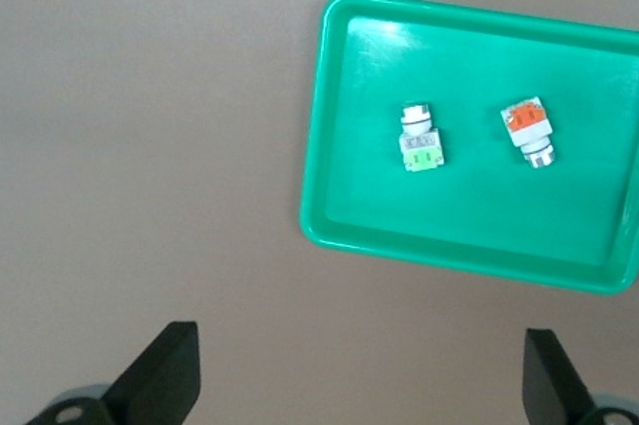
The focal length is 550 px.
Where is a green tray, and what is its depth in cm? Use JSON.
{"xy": [565, 224], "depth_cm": 55.9}
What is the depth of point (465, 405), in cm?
61.1
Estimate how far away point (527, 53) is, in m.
0.53
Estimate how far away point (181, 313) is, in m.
0.62
